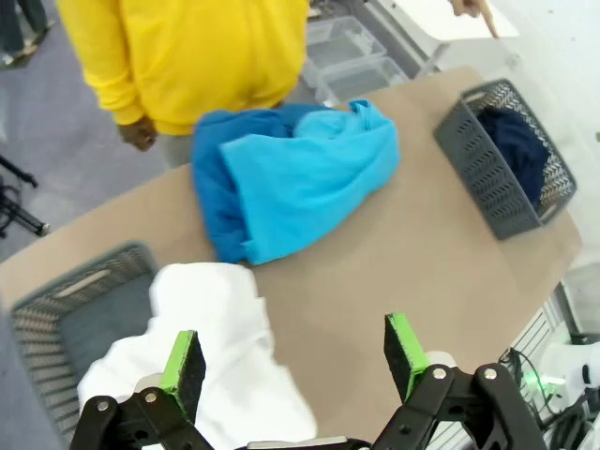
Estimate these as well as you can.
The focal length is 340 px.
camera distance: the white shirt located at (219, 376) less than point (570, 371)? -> Yes.
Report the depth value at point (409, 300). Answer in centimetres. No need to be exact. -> 54 cm.
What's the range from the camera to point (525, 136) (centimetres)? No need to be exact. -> 56 cm.
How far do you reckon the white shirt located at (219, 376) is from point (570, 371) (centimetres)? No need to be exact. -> 84 cm.
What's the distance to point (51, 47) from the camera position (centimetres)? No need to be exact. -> 154 cm.
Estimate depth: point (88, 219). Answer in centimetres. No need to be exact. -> 47 cm.
